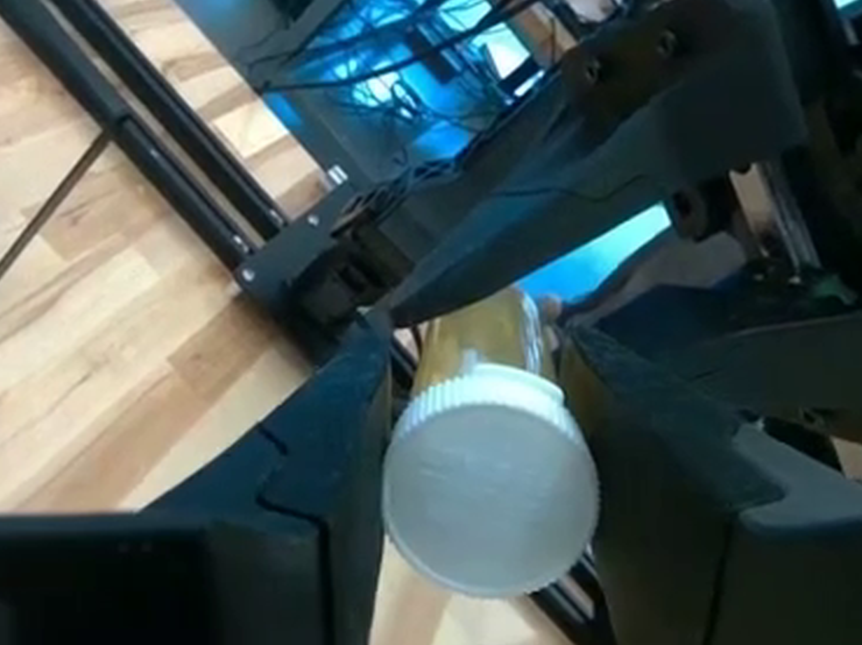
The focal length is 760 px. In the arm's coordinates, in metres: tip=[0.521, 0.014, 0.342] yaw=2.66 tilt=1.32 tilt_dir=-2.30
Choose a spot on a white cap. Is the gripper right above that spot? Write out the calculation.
White cap: pixel (492, 485)
Going straight down, the gripper lands at: (471, 367)
Gap right in the image ≈ -0.004 m
Gap up in the image ≈ -0.022 m
Image right, in the arm's axes = (cos(yaw), sin(yaw)) = (cos(2.66), sin(2.66)) = (-0.886, 0.463)
Image up, in the arm's axes = (-sin(yaw), cos(yaw)) = (-0.463, -0.886)
Move = gap right × image right + gap up × image up = -0.004 × (-0.886, 0.463) + (-0.022) × (-0.463, -0.886) = (0.014, 0.018) m
Goal = tip + move = (0.521, 0.014) + (0.014, 0.018) = (0.535, 0.032) m
Length of the move = √(0.014² + 0.018²) = 0.023 m
Lined up (within 0.02 m)? 0.023 ≥ 0.02, so no
